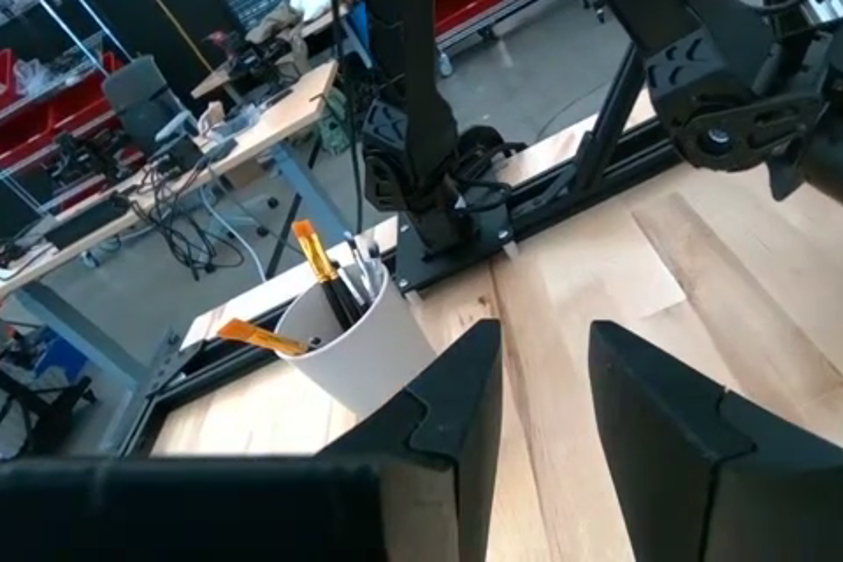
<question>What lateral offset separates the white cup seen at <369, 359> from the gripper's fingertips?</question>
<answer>left by 8.9 cm</answer>
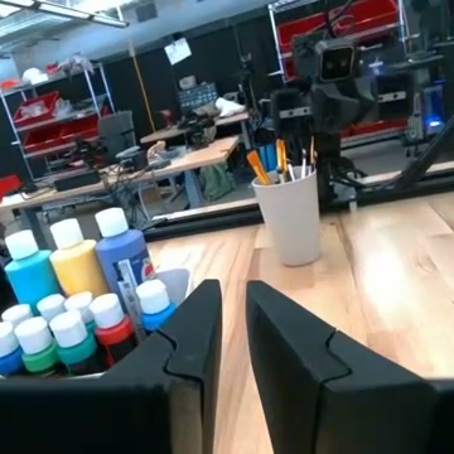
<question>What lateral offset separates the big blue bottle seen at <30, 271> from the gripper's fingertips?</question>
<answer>left by 17.7 cm</answer>
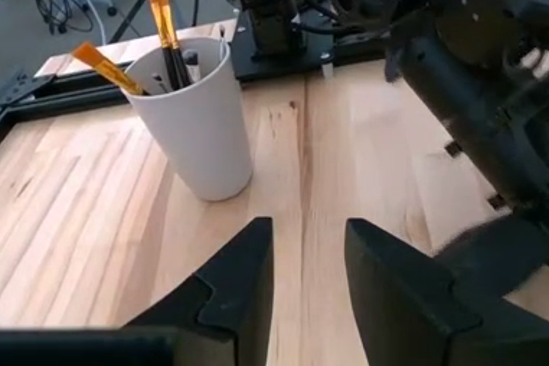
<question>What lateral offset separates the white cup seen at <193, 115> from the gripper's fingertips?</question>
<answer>left by 6.5 cm</answer>
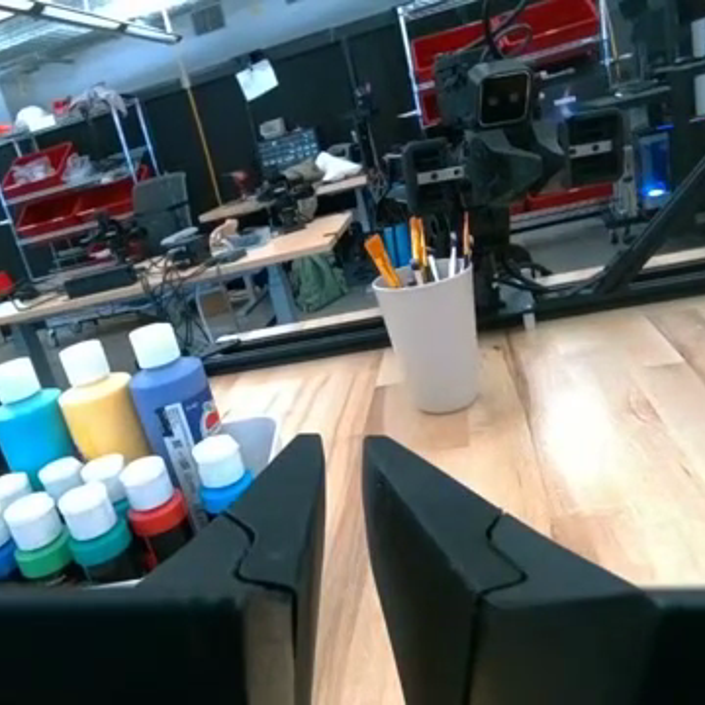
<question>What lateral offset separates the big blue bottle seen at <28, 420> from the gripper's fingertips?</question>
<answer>left by 17.7 cm</answer>
